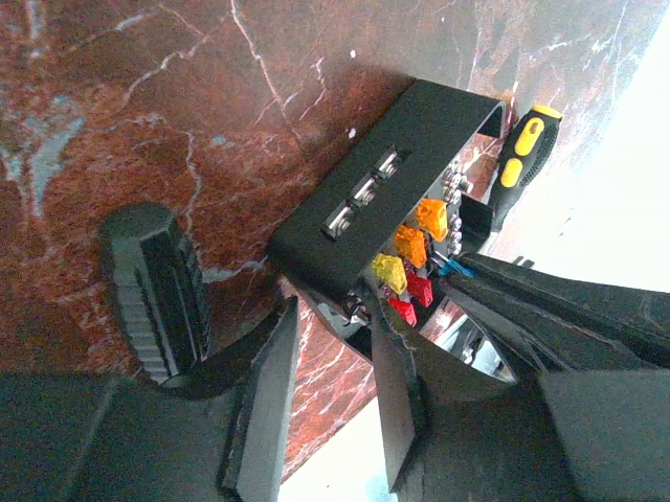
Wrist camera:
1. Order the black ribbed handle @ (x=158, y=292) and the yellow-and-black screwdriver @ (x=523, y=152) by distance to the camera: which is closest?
The black ribbed handle
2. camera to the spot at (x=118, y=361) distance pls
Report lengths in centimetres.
Approx. 10.5 centimetres
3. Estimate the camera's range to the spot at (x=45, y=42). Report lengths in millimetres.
Approx. 65 millimetres
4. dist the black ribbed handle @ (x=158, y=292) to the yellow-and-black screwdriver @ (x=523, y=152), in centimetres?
Approx. 22.8 centimetres
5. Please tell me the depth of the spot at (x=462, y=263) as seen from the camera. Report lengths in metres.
Approx. 0.161 metres
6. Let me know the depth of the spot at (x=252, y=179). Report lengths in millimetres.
Approx. 111 millimetres
